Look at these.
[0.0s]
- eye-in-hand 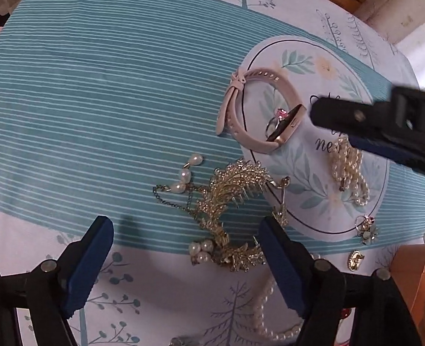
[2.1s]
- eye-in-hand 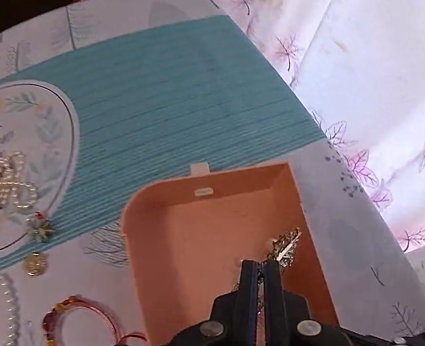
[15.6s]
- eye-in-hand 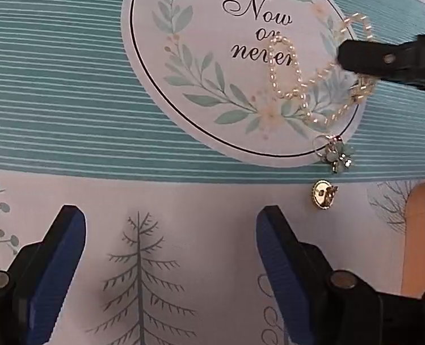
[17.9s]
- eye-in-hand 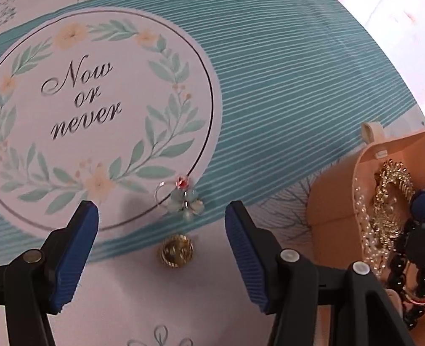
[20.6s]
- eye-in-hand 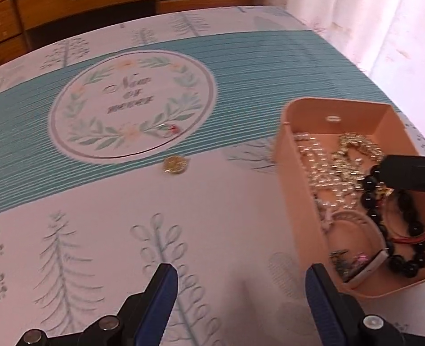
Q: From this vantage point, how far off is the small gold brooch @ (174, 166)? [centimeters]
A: 24.4
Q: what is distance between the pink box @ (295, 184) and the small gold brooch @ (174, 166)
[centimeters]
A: 10.5
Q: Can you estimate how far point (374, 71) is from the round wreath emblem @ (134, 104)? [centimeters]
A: 43.1
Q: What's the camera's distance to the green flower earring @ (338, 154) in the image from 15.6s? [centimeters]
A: 23.6
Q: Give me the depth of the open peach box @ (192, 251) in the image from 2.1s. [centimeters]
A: 23.5
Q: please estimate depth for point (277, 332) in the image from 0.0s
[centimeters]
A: 14.8
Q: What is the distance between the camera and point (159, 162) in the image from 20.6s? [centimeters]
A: 24.9
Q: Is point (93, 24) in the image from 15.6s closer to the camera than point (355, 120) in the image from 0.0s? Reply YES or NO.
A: NO
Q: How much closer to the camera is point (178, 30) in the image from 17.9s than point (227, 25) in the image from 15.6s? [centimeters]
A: 4.0
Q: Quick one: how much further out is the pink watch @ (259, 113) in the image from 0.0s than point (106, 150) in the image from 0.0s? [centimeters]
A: 3.6
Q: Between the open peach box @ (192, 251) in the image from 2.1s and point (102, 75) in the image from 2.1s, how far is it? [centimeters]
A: 22.2
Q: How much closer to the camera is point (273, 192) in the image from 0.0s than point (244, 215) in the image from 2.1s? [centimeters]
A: 8.9
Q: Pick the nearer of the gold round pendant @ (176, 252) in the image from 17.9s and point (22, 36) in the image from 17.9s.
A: gold round pendant @ (176, 252) in the image from 17.9s
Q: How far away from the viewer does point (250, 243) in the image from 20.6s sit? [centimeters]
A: 20.4
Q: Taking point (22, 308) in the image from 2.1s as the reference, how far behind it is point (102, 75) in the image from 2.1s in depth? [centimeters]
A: 11.9
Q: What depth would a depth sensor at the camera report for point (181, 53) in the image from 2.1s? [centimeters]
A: 34.5
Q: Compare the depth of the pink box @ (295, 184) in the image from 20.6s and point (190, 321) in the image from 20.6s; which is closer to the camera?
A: point (190, 321) in the image from 20.6s
